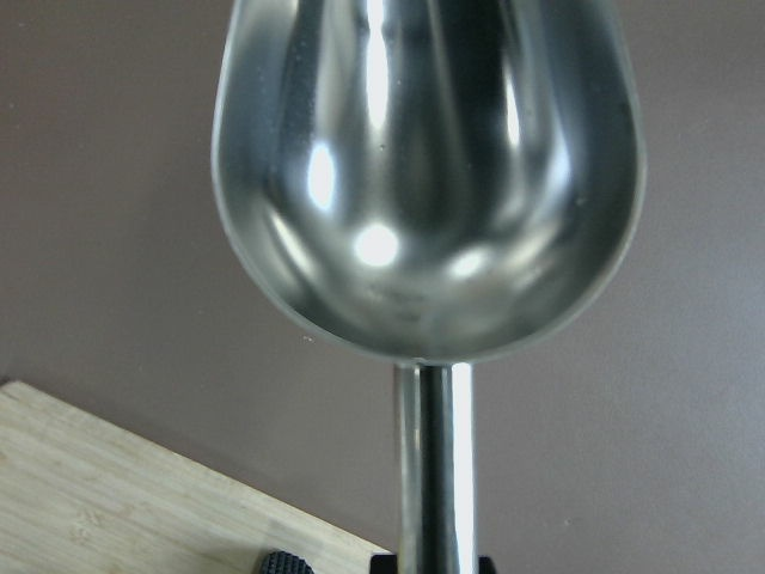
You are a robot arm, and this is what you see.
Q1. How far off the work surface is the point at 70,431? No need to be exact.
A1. 16 mm

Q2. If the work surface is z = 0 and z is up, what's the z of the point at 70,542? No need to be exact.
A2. 16 mm

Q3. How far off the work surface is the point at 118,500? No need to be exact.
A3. 16 mm

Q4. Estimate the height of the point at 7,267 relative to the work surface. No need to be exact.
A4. 0 mm

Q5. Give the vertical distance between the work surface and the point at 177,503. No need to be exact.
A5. 15 mm

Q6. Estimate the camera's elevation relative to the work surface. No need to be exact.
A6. 301 mm

